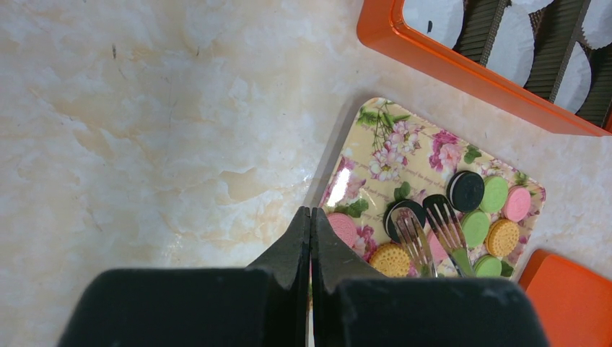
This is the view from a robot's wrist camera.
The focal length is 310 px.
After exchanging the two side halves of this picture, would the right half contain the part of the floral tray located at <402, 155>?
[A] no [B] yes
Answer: A
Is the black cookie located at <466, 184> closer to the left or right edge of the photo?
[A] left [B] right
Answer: B
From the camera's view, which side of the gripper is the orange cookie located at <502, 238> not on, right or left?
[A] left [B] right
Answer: A
